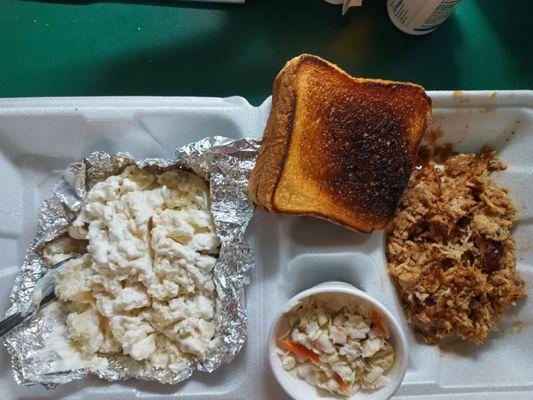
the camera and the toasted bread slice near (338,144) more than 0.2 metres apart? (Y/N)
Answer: Y
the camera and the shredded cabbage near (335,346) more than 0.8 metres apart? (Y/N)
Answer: N
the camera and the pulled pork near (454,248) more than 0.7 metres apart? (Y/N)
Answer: N
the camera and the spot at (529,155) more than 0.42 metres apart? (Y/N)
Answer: Y
